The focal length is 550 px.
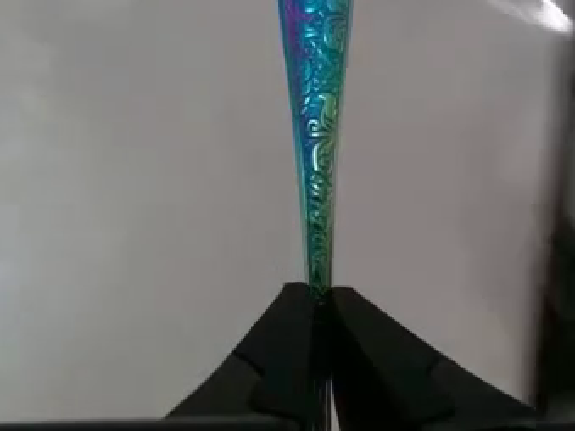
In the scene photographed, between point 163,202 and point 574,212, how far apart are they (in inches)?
11.51

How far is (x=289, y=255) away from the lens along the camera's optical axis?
0.320 metres

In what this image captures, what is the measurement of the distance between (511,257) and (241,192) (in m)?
0.189

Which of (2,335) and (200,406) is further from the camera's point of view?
(2,335)

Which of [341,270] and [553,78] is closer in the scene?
[341,270]

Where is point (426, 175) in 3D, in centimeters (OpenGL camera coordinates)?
(9.0, 2.6, -36.1)

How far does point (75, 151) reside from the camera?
0.963 ft

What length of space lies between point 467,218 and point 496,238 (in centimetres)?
2.6

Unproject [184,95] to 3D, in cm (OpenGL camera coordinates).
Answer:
(-6.1, 7.0, -31.9)

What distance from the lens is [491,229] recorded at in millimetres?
371

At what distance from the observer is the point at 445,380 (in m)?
0.068

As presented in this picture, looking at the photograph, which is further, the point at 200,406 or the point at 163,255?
the point at 163,255

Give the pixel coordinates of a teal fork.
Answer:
(309, 92)

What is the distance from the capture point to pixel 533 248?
1.250 feet

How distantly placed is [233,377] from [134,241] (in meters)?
0.239

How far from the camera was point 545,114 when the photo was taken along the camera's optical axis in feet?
1.362

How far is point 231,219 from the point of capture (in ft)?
1.031

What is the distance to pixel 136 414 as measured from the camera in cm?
27.7
